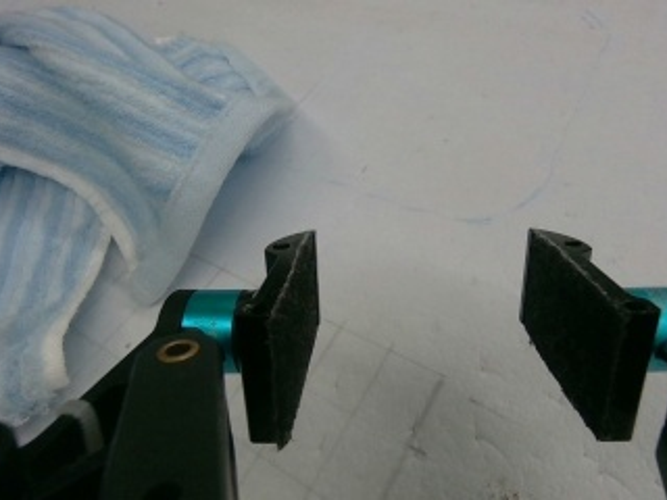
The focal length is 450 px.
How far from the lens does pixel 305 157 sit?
21.8 cm

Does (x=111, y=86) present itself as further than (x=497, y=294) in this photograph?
Yes

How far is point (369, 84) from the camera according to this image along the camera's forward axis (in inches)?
9.62

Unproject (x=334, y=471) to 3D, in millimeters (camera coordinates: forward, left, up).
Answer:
(133, -1, -65)

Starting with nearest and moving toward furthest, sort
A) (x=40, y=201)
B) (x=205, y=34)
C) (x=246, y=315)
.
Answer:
(x=246, y=315), (x=40, y=201), (x=205, y=34)

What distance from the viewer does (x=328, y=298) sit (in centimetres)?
16.8

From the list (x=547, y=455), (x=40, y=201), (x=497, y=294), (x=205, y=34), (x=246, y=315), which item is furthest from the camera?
(x=205, y=34)

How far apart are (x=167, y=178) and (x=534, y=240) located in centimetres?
15.8

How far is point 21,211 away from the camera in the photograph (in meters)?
0.21

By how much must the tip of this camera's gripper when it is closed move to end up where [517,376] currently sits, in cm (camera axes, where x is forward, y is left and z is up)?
(2.6, -3.8, -3.3)

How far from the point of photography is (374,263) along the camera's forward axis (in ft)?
0.57

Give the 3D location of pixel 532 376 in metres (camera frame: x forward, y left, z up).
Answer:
(0.136, -0.062, -0.039)

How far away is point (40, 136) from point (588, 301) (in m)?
0.21

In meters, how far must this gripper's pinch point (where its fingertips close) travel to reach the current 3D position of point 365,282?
0.06

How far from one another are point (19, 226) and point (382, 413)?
0.579ft

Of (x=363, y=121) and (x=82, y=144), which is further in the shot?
(x=363, y=121)

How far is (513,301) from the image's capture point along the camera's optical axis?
152 millimetres

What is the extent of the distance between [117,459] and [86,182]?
0.556ft

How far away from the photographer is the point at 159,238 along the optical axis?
19.3 cm

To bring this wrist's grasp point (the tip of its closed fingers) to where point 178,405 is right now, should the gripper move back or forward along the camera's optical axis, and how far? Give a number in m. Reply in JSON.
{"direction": "back", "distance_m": 0.052}

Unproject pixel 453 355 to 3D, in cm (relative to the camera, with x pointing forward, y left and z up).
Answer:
(14.5, -3.9, -3.5)

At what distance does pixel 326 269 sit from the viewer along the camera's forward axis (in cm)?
17.7

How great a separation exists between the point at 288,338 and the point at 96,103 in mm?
172

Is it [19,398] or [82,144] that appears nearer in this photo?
[19,398]

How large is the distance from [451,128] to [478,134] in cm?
1.3

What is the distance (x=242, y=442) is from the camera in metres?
0.14

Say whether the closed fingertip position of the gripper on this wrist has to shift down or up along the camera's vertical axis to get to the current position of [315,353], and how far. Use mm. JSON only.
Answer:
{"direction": "down", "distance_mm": 29}
